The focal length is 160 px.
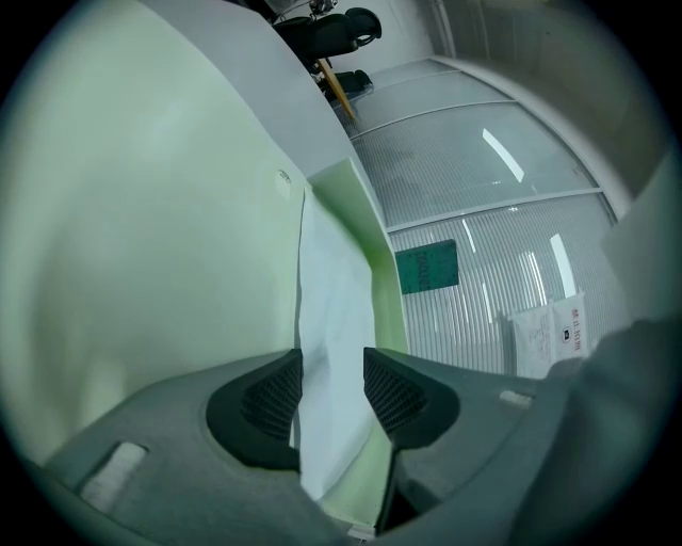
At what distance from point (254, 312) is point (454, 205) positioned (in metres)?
1.01

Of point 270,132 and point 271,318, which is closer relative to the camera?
point 271,318

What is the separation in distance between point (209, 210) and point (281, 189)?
0.07 metres

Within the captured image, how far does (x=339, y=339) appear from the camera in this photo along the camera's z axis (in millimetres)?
148

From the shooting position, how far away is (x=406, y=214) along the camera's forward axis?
33.62 inches

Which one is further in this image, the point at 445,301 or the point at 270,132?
the point at 445,301

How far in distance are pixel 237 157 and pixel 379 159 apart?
4.342ft

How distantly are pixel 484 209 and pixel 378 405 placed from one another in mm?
1005

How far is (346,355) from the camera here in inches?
6.01

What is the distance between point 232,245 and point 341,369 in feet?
0.47

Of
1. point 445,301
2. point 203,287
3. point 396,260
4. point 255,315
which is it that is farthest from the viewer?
point 445,301

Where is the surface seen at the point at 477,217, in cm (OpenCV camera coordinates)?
(71.4, -27.9, 65.7)

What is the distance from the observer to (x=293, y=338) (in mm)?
114

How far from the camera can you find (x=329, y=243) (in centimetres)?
18.2

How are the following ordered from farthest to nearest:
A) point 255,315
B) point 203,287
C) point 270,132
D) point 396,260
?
1. point 396,260
2. point 270,132
3. point 255,315
4. point 203,287

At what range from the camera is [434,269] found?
20.95 inches

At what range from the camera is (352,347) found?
162 millimetres

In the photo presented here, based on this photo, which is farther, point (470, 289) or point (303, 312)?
point (470, 289)

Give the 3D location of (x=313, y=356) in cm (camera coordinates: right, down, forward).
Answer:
(-2.1, 7.0, 12.2)

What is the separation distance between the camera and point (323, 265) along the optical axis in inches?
6.21

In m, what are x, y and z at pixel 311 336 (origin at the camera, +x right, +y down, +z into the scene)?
(-0.023, 0.054, 0.125)

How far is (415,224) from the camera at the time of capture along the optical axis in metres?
0.80

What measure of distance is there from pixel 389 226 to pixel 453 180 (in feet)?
1.64
